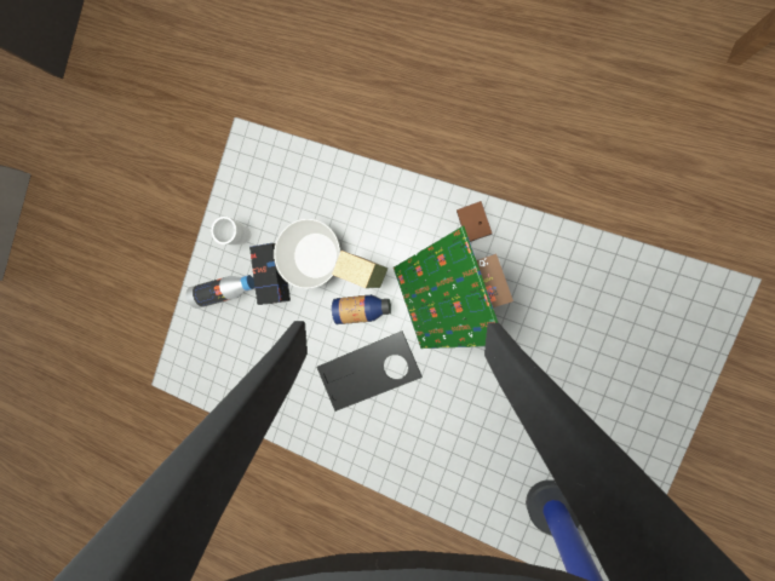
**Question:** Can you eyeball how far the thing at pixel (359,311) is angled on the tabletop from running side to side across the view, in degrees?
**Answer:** ~6°.

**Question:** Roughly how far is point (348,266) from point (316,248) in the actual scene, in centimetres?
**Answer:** ~15.7 cm.

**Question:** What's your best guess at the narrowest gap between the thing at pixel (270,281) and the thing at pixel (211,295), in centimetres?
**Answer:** ~1.8 cm.

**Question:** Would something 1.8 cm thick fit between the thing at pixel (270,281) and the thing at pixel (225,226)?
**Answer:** Yes.

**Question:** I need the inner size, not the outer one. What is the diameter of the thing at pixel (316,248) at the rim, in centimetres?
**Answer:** ~12.5 cm.

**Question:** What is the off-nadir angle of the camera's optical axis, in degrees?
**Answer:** ~10°.

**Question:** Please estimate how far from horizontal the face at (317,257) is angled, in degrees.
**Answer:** ~0°.

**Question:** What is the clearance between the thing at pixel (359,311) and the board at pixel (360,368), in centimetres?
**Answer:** ~3.9 cm.

